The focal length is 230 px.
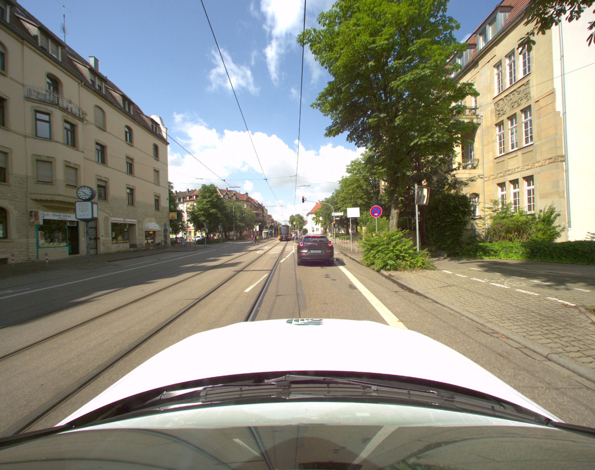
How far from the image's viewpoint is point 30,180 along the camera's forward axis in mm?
15835

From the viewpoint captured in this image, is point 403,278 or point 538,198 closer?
point 403,278

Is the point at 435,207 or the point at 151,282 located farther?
the point at 435,207

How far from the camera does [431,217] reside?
466 inches

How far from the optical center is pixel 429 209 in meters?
12.1

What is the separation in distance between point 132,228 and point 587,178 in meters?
37.3

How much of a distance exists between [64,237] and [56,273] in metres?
10.7

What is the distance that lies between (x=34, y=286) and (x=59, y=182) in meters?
12.4

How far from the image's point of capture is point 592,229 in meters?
11.7

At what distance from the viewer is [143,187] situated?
2813cm

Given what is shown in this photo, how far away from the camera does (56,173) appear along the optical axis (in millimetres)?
16664

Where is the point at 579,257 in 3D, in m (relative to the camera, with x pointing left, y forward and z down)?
(-11.81, 9.23, 0.94)

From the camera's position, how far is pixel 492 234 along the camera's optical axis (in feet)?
43.4

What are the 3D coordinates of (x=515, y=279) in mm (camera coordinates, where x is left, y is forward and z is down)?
(-6136, 6262, 1226)

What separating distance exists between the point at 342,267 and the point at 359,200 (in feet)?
88.3

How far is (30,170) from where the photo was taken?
51.9ft

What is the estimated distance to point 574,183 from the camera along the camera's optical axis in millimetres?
11622

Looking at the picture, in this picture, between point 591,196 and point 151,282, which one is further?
point 591,196

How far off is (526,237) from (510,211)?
1.82 meters

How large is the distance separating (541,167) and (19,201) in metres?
32.1

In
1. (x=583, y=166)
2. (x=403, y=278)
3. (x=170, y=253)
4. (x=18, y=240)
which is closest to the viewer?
(x=403, y=278)

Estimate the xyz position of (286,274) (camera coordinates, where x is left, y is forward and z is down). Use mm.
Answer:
(410, 8461, 1457)

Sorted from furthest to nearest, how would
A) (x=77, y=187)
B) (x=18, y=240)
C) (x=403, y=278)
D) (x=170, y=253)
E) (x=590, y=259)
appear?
1. (x=170, y=253)
2. (x=77, y=187)
3. (x=18, y=240)
4. (x=590, y=259)
5. (x=403, y=278)
